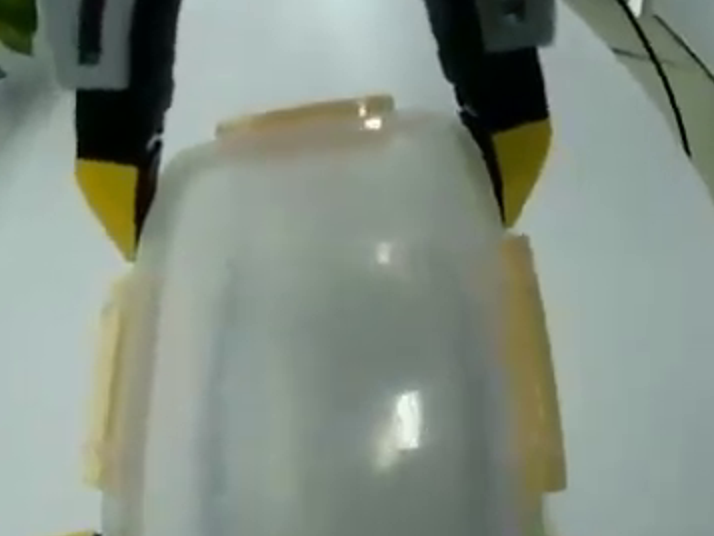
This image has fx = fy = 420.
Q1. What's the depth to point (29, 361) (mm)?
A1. around 189 mm

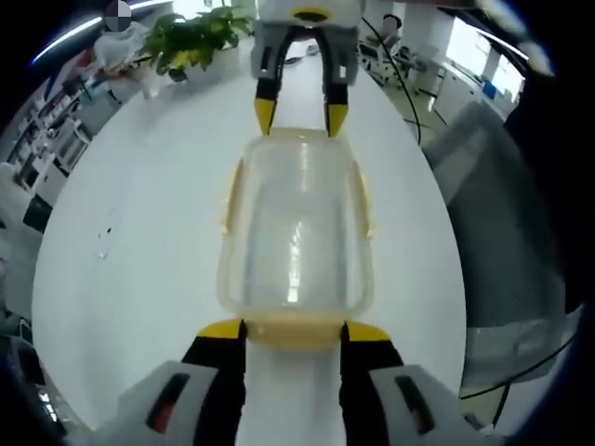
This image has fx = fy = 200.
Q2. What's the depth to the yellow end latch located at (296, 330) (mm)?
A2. around 105 mm

